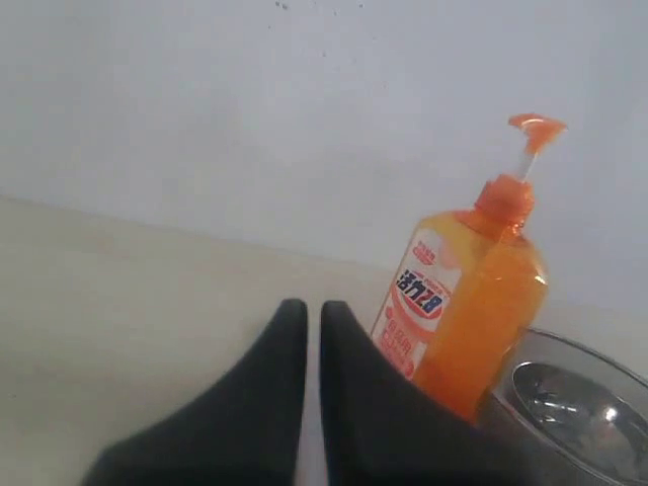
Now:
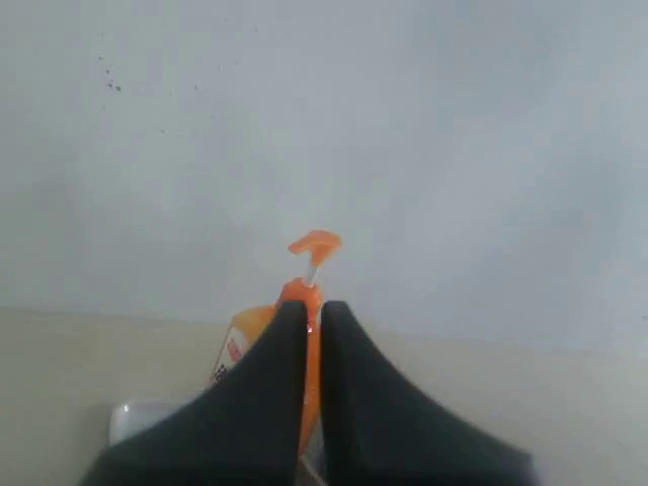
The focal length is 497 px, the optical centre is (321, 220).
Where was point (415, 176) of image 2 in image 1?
[608, 105]
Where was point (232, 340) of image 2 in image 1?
[420, 243]
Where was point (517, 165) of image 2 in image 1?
out of view
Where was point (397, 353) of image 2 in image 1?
[568, 316]
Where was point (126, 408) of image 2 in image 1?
hidden
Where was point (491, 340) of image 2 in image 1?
out of view
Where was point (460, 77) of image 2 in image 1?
out of view
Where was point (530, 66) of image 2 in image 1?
out of view
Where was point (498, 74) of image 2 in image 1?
out of view
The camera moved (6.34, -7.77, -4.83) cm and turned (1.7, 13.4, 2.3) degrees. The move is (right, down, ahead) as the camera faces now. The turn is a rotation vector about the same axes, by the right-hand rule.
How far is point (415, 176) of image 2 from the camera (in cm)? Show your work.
Match in image 1: (608, 105)
Lens distortion: small
With the camera's turn undone = (608, 105) rotated by (-1.7, -13.4, -2.3) degrees = (464, 123)
Disparity in y = 123 - 176 = -53 px
Pixels from centre = 123 - 220 = -97 px
Depth = (focal length * move down - pixels from centre * move ahead) / disparity = (497 * (-7.77) - (-97) * (-4.83)) / (-53) = (-3861.69 - 468.51) / (-53) = -4330.2 / (-53) = 81.7 cm
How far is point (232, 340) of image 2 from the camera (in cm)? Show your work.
Match in image 1: (420, 243)
Lens distortion: small
With the camera's turn undone = (420, 243) rotated by (-1.7, -13.4, -2.3) degrees = (304, 256)
Disparity in y = 256 - 340 = -84 px
Pixels from centre = 256 - 220 = 36 px
Depth = (focal length * move down - pixels from centre * move ahead) / disparity = (497 * (-7.77) - 36 * (-4.83)) / (-84) = (-3861.69 - (-173.88)) / (-84) = -3687.81 / (-84) = 43.9 cm
